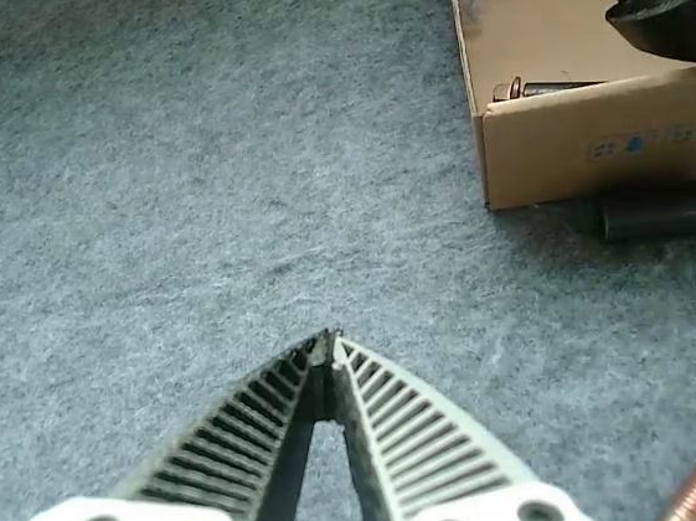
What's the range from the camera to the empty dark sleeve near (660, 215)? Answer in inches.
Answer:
Roughly 6.8 in.
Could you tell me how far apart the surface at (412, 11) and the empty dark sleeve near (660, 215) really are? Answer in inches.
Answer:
Estimated: 6.6 in.
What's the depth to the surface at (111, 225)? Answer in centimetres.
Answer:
26.3 cm from the camera.
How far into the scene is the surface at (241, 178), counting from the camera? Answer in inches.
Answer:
The camera is 10.0 in from the surface at (241, 178).
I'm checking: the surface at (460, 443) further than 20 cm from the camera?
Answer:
no
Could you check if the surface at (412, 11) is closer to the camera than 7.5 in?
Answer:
no
